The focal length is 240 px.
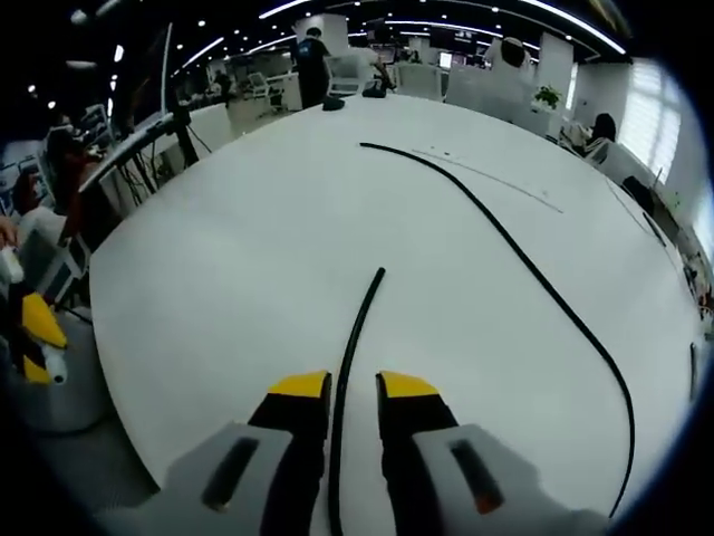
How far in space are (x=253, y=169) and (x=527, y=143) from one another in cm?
72.1

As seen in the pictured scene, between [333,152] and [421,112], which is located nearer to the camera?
[333,152]

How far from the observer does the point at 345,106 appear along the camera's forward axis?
2.062 feet

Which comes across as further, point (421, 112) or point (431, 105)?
point (431, 105)

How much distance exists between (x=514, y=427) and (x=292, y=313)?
202mm

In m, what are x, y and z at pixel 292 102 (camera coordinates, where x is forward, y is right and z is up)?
(3.372, -1.185, 3.072)

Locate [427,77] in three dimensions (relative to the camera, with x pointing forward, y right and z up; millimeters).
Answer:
(1676, 691, 1917)

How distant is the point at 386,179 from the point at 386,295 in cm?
18.9

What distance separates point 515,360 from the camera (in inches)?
5.93

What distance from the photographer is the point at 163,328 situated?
175mm

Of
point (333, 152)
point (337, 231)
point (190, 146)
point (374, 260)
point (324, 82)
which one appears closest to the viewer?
point (374, 260)

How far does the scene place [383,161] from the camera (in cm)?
34.7

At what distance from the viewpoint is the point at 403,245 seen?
0.23 m

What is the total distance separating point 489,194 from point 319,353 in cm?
30.3

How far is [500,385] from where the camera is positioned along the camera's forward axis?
140mm

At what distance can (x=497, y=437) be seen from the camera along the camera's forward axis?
4.56 inches

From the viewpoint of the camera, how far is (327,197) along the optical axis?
0.29m
